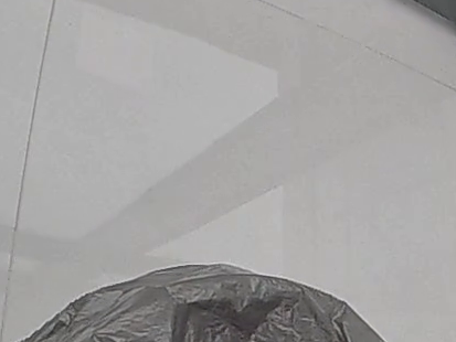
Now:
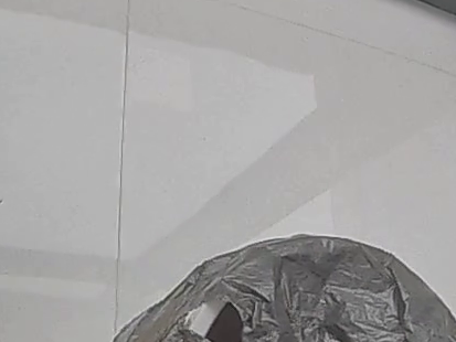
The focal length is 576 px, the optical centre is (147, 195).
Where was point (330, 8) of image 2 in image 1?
out of view
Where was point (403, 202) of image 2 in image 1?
[361, 215]
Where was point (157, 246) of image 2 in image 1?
[62, 247]
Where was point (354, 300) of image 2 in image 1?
out of view
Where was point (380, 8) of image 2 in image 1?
out of view
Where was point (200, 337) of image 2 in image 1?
out of view
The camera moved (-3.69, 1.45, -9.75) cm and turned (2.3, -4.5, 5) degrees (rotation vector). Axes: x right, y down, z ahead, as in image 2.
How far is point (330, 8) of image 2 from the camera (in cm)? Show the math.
Same point in image 1: out of view, so can't triangulate
Depth ~ 77.1 cm
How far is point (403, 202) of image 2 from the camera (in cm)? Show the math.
Same point in image 1: (361, 215)
Lens distortion: too large to triangulate
Depth ~ 68.8 cm
